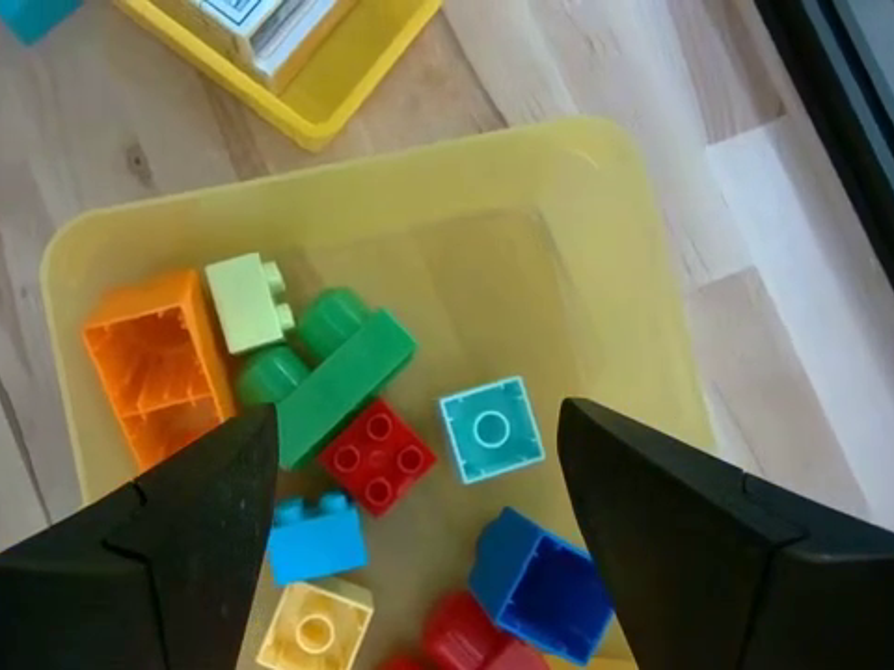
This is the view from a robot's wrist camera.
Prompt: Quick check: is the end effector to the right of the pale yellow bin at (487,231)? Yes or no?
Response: No

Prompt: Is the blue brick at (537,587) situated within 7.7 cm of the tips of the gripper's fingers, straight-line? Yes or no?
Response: No

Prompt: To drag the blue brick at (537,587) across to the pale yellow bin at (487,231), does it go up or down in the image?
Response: Up

